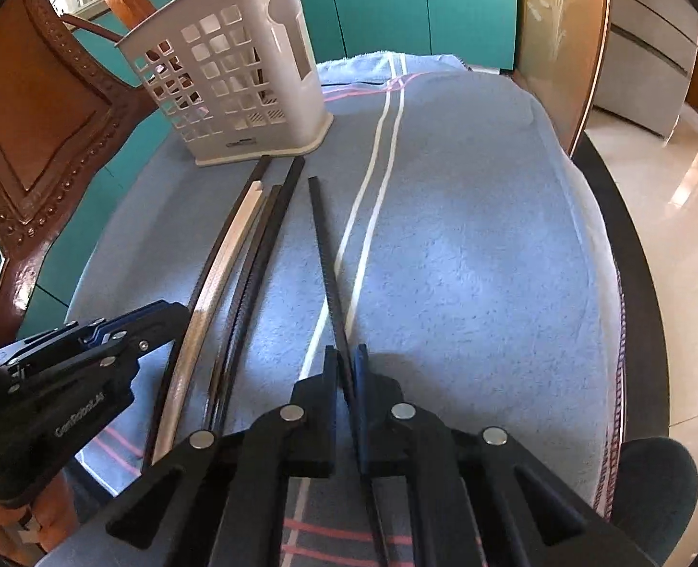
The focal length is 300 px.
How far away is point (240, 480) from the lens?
0.051 m

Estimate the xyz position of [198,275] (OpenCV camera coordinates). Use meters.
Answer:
(-0.097, -0.005, 0.173)

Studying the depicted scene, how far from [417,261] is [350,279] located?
0.035 meters

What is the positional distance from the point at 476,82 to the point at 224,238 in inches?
8.96

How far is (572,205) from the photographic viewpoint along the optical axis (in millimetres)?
136

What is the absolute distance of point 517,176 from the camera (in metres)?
0.153

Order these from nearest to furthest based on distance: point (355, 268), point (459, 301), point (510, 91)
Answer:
point (459, 301) < point (355, 268) < point (510, 91)

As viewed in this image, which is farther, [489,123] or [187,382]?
[489,123]

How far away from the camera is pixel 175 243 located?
19.4 centimetres

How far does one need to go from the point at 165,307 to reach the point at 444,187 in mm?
173

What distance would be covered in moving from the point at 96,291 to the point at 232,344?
0.157m

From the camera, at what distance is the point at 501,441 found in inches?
2.43

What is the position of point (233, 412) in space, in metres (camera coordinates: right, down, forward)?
(-0.055, 0.062, 0.125)

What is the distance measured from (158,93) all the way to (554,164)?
310 mm

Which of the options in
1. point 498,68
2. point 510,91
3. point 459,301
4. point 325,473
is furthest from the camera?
point 498,68

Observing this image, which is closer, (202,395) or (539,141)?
(202,395)

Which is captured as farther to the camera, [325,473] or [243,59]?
[243,59]

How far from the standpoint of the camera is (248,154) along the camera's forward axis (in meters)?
0.226

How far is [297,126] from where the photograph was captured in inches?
7.72

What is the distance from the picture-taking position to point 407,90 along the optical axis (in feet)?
0.722

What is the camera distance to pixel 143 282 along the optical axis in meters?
0.181

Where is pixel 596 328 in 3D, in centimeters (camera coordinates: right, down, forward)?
(11.6, 2.1, 10.1)

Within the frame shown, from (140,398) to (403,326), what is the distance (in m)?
0.159
